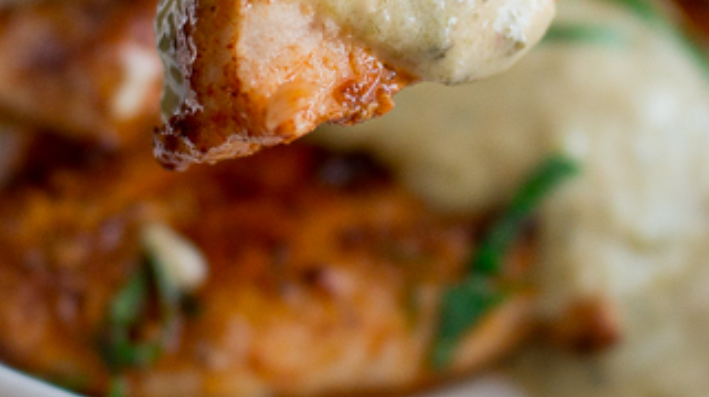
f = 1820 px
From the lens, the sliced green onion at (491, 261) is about 22.0 centimetres away.
